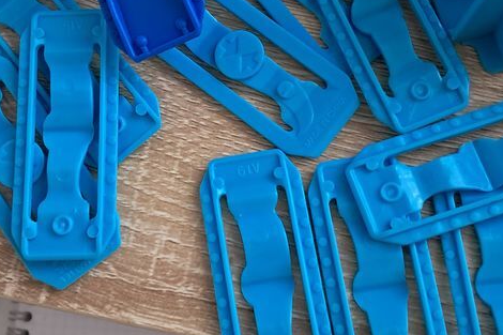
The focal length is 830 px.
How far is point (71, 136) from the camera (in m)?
0.208
